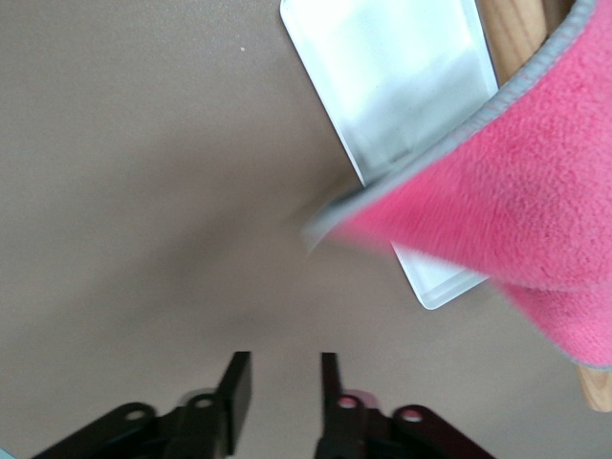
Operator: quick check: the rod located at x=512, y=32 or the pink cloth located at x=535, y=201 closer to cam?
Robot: It's the rod.
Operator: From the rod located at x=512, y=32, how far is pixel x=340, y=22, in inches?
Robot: Around 5.0 in, point to point.
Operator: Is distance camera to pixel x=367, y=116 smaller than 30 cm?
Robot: Yes.
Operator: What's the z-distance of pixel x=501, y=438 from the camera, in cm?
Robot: 38.5 cm from the camera.
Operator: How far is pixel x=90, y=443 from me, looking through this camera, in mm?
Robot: 96 mm.
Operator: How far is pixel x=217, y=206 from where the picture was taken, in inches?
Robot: 9.2 in or so.
